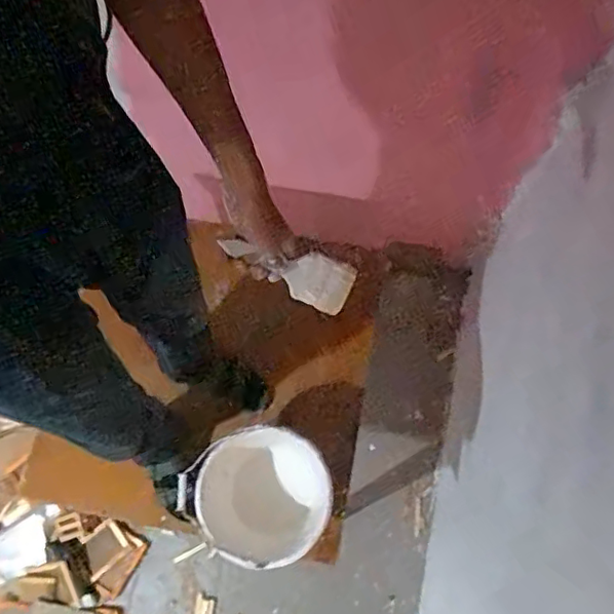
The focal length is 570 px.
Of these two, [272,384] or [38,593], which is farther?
[38,593]

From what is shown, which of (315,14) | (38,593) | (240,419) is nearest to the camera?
(315,14)

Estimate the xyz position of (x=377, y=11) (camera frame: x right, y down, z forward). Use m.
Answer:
(0.116, -0.487, 0.944)

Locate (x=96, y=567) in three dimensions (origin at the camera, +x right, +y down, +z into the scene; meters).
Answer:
(-0.729, 0.900, 1.979)

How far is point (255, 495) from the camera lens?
1.281 m

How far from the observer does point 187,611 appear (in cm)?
200.6

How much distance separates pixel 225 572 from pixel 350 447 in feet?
3.259

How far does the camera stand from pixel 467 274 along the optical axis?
2.092 m

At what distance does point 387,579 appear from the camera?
203.1cm

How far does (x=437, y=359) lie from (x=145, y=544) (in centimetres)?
125.5

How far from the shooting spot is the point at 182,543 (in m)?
2.074

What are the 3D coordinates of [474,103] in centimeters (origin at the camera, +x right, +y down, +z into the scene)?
(31.5, -38.2, 107.4)

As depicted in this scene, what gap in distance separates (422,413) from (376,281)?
88.0cm

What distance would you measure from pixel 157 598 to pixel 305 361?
117.9 cm

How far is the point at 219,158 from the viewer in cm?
59.7

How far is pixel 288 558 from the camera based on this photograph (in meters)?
1.216

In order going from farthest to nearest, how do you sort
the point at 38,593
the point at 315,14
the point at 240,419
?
the point at 38,593 > the point at 240,419 > the point at 315,14

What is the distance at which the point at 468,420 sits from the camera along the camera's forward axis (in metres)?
2.053

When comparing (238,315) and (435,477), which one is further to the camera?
(435,477)

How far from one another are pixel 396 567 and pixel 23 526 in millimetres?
1329

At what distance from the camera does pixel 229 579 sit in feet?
6.770

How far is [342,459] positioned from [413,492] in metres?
0.817
